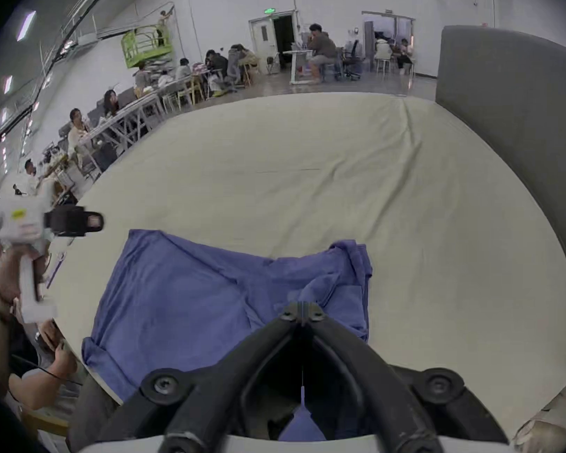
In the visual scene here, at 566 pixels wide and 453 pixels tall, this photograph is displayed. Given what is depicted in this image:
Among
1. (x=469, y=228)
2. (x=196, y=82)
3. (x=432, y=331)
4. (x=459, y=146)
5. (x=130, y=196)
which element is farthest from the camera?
(x=196, y=82)

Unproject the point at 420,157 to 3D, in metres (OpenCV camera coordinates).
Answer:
(0.375, -0.188, 0.435)

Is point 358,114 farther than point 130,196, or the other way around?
point 358,114

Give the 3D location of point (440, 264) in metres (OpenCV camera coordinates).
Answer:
(0.252, 0.065, 0.249)

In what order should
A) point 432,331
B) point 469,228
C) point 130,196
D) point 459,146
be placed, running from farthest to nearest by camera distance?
point 130,196 > point 459,146 > point 469,228 > point 432,331

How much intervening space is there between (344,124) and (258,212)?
48.1 cm

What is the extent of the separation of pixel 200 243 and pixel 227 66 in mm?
4809

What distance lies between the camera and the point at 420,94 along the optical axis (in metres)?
2.680

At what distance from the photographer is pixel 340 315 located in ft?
0.689

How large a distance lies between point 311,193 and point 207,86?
16.855 feet

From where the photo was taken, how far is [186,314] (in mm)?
274

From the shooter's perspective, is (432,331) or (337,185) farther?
(337,185)

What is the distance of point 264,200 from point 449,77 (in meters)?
1.151

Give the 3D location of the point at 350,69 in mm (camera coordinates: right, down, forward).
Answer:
(1446, -3540, 3349)

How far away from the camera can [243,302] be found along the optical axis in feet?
0.891

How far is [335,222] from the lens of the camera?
34.5 cm

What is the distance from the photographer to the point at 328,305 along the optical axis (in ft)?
0.656

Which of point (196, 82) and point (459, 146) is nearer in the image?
point (459, 146)

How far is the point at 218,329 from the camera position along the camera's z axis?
0.826ft

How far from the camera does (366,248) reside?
0.976 feet

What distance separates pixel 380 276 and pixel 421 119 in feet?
2.472

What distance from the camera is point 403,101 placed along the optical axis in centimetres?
78.8

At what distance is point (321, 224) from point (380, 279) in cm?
14.0
